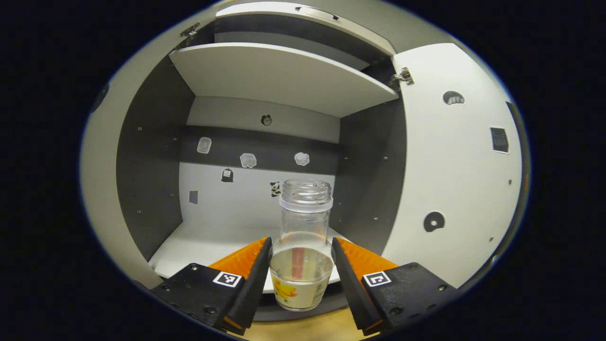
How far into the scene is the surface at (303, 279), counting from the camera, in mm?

It's 90 millimeters away.

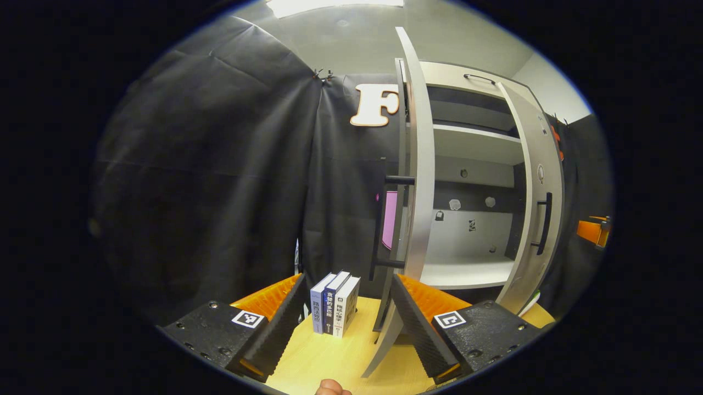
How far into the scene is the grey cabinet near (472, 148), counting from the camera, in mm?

It's 452 millimeters away.

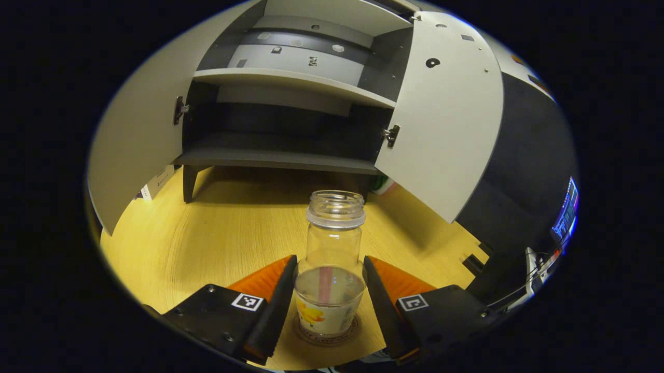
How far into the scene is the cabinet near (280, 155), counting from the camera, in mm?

It's 303 millimeters away.

